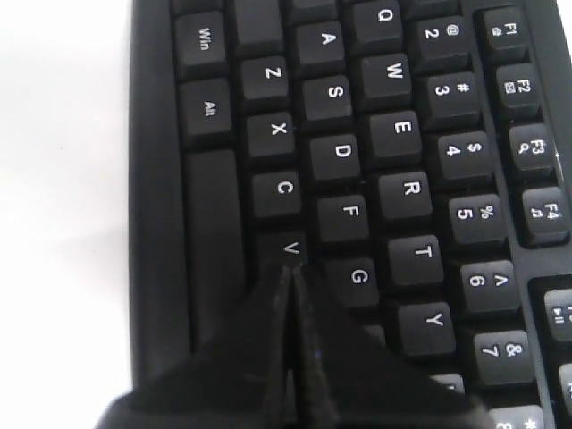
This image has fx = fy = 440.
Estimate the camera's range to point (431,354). 122 millimeters
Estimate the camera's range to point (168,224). 139 millimeters
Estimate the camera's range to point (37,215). 156 millimeters
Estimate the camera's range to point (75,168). 158 millimeters
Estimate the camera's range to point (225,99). 141 millimeters
